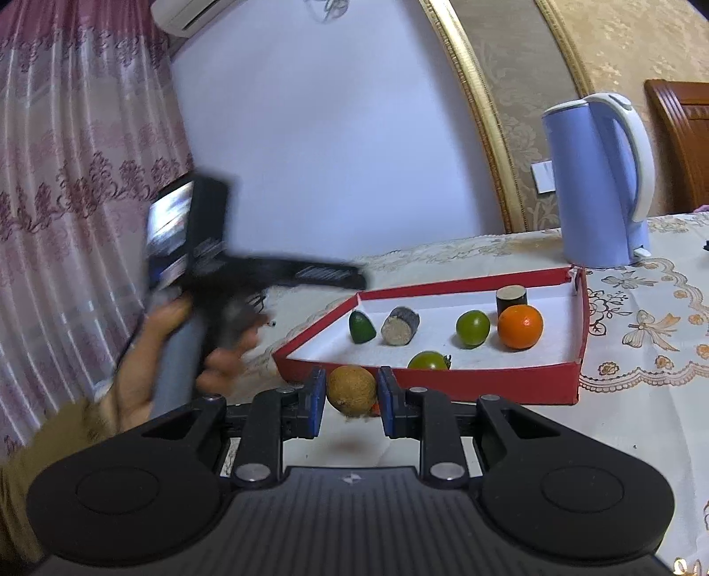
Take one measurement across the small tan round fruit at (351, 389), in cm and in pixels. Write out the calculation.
Real size ≈ 2.2 cm
Opposite edges: (351, 365), (351, 416)
Size in the image = 416 - 365 = 51 px
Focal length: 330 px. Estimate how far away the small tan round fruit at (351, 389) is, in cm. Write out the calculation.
Depth = focal length · real size / size in the image = 330 · 2.2 / 51 = 14.2 cm
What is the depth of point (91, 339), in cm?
93.6
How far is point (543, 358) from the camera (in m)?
0.25
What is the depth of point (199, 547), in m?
0.04
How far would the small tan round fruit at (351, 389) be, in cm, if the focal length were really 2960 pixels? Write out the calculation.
Depth = focal length · real size / size in the image = 2960 · 2.2 / 51 = 127.7 cm
